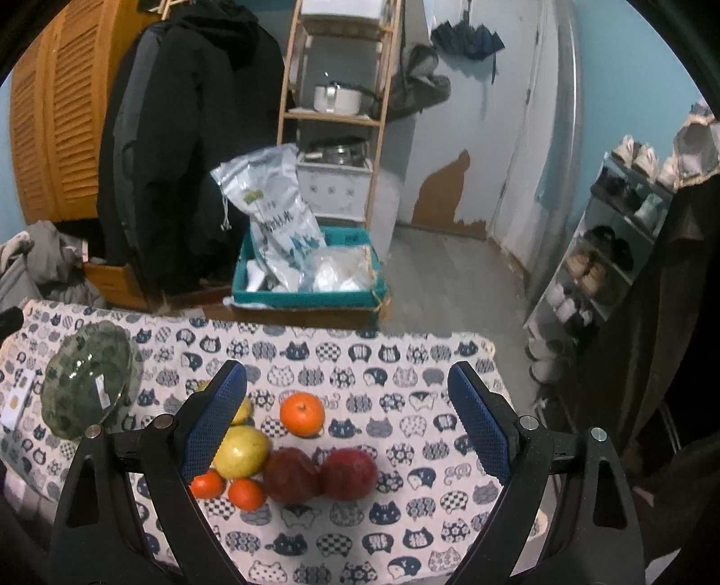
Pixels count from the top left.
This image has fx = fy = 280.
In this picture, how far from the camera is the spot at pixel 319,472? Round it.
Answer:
That's 29 centimetres.
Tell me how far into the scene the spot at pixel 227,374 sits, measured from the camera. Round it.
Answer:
About 10 centimetres.
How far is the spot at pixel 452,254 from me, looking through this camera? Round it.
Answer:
It's roughly 156 centimetres from the lens.
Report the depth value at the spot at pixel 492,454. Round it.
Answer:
Close to 7 centimetres.
